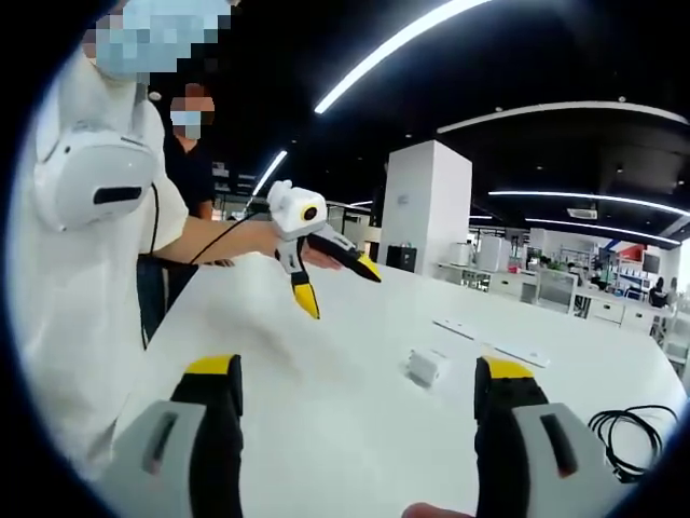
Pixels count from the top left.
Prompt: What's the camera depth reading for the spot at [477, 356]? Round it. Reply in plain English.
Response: The depth of the spot at [477, 356] is 34 cm.

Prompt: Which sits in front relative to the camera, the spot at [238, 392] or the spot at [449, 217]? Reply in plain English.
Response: Between the spot at [449, 217] and the spot at [238, 392], the nearer to the camera turns out to be the spot at [238, 392].

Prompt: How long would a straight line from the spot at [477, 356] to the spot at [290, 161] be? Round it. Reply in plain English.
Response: From the spot at [477, 356] to the spot at [290, 161] it is 537 cm.

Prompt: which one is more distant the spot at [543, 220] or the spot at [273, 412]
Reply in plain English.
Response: Between the spot at [543, 220] and the spot at [273, 412], the object deeper in the scene is the spot at [543, 220].

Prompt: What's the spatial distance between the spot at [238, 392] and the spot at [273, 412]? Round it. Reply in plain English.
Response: The spot at [238, 392] and the spot at [273, 412] sit about 14 cm from each other.

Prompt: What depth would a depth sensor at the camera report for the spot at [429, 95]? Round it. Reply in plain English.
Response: The spot at [429, 95] is at a depth of 209 cm.

